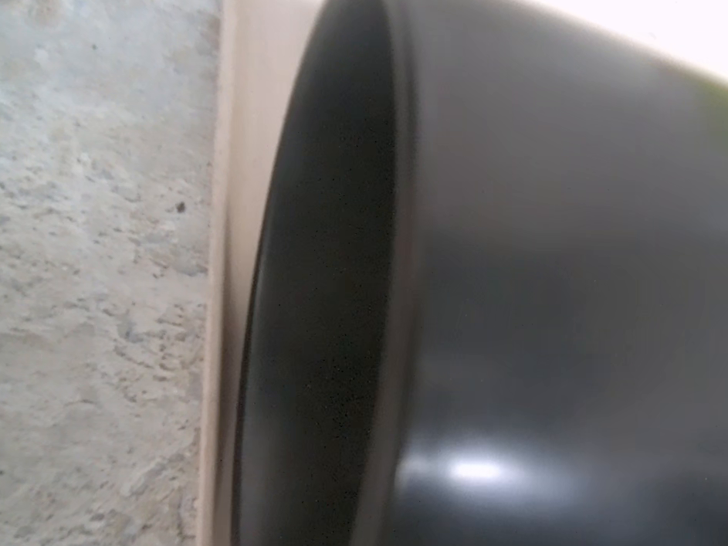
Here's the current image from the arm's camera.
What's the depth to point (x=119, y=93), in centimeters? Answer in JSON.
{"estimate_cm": 11.2}
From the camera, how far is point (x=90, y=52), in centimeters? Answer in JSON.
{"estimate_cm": 11.2}
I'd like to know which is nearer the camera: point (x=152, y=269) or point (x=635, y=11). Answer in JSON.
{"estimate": "point (x=152, y=269)"}
